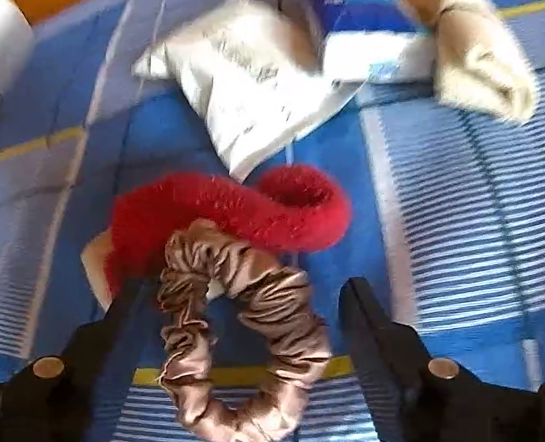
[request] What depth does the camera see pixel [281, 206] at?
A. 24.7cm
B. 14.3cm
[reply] B
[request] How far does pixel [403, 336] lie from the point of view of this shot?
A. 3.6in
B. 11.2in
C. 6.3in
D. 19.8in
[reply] A
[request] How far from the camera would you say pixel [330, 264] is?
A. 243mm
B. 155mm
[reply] B
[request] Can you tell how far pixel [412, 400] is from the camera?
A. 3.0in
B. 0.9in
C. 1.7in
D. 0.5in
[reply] A
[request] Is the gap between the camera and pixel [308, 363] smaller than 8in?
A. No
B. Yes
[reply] B
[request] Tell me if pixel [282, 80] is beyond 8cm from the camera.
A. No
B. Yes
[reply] B
